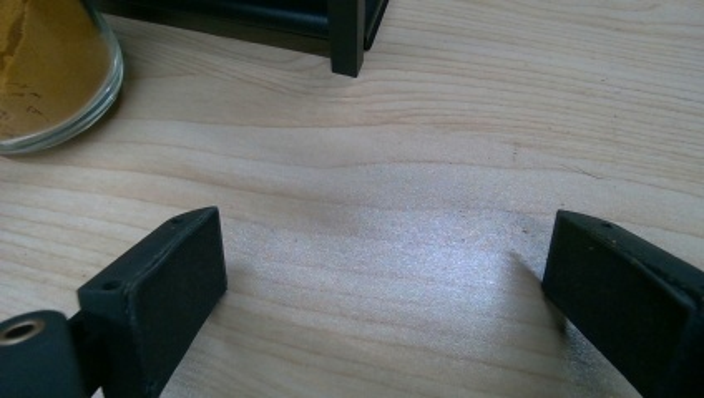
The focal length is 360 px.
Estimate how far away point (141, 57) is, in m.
0.19
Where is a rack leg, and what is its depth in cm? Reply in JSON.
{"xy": [347, 38], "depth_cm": 15.8}
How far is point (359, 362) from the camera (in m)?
0.13
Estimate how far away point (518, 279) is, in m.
0.14
